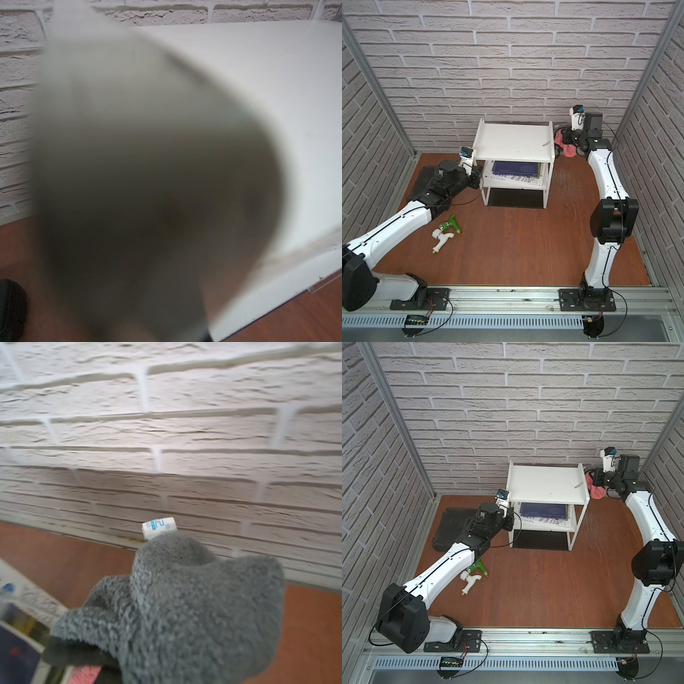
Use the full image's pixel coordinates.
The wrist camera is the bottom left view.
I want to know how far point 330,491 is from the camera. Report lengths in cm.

Roughly 27.0 centimetres.

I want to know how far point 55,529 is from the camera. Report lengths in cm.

Roughly 52.8 centimetres.

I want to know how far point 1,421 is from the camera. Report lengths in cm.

Roughly 27.2 centimetres.

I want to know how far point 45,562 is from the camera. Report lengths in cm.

Roughly 49.6 centimetres.

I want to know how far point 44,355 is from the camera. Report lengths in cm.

Roughly 19.8 centimetres.

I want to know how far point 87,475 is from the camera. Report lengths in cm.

Roughly 33.6 centimetres.

